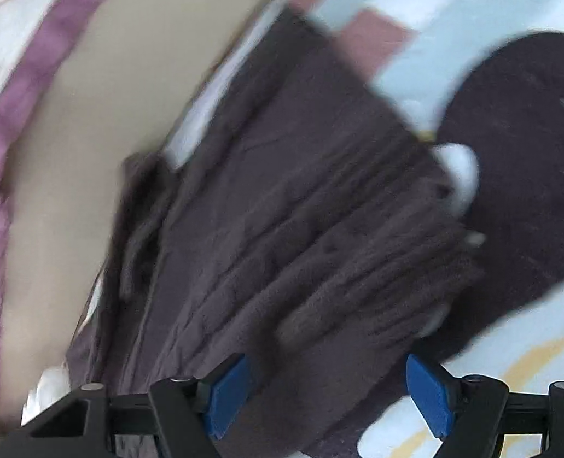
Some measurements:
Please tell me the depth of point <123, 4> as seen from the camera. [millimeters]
377mm
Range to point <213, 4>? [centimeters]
41.2cm
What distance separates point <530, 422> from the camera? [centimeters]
7.5cm
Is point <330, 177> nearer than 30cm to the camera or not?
Yes
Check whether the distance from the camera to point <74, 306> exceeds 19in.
Yes
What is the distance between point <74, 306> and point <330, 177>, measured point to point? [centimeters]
65.1cm
